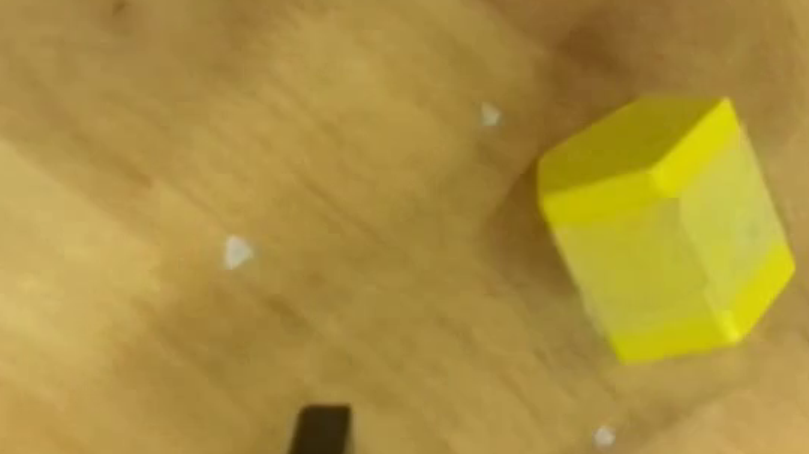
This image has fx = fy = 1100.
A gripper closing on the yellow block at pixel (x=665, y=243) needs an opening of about forty millimetres.
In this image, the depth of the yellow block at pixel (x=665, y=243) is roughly one hundred ninety-eight millimetres.
